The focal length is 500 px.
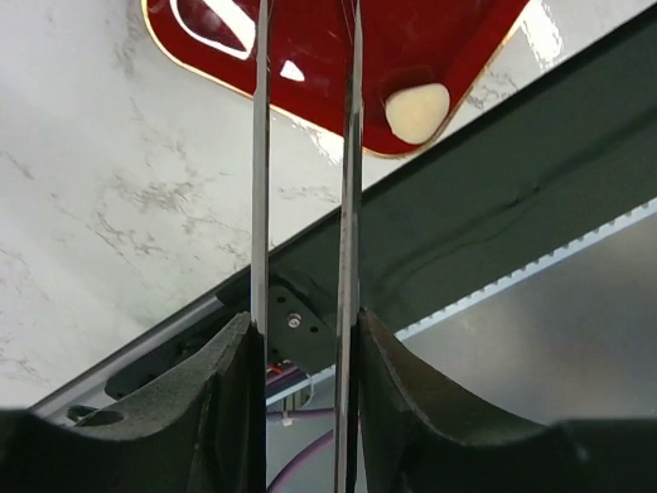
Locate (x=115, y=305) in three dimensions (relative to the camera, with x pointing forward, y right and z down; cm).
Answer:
(36.8, -16.2, 4.5)

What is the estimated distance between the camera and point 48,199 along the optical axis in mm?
310

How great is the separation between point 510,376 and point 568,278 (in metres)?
0.12

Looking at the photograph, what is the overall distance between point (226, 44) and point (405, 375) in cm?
22.0

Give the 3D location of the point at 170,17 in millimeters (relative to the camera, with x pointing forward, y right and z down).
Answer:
(245, -79, -114)

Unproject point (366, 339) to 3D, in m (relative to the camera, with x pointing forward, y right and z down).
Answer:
(0.121, 0.009, 0.023)

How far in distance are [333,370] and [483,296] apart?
0.14 meters

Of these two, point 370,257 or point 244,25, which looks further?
point 370,257

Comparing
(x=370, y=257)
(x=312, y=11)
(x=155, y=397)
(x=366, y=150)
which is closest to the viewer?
(x=155, y=397)

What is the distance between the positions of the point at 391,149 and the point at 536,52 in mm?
93

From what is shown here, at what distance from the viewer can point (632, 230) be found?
349mm

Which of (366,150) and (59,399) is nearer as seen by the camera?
(366,150)

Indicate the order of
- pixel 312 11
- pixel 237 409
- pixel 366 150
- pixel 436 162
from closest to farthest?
pixel 237 409 < pixel 312 11 < pixel 366 150 < pixel 436 162

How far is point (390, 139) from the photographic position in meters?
0.28

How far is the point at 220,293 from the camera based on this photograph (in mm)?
365

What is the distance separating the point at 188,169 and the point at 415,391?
25.1 centimetres

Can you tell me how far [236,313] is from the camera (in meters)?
0.36

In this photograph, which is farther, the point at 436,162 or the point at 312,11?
the point at 436,162

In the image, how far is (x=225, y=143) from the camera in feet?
0.97

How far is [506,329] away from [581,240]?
0.09m

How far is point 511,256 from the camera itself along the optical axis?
0.36 meters

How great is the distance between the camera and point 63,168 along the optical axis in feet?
0.98

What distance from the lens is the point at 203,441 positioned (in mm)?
72
